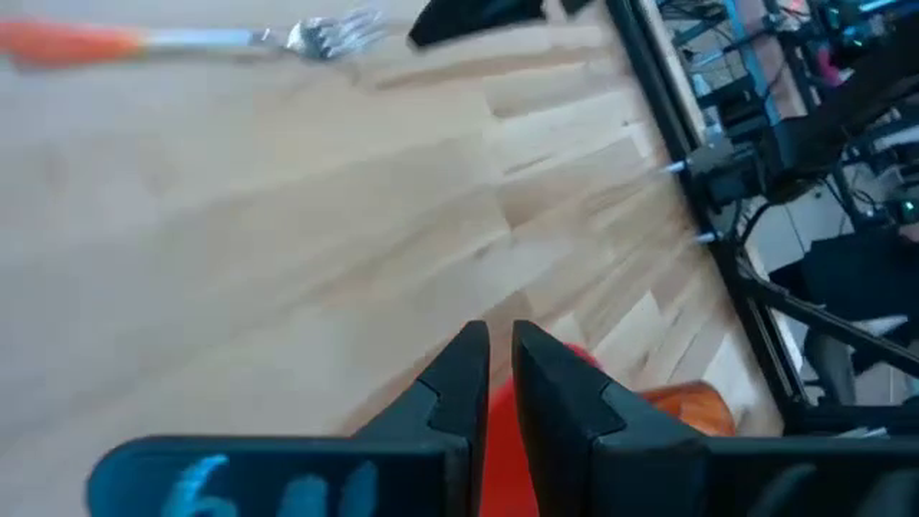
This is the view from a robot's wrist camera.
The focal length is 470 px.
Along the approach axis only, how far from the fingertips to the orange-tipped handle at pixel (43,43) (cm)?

Still 13.7 cm.

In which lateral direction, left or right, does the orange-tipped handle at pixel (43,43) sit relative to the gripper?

My answer: left.

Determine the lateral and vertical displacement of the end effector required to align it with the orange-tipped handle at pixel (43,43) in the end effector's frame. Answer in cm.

It's 20.4 cm to the left and 7.8 cm up in the gripper's frame.

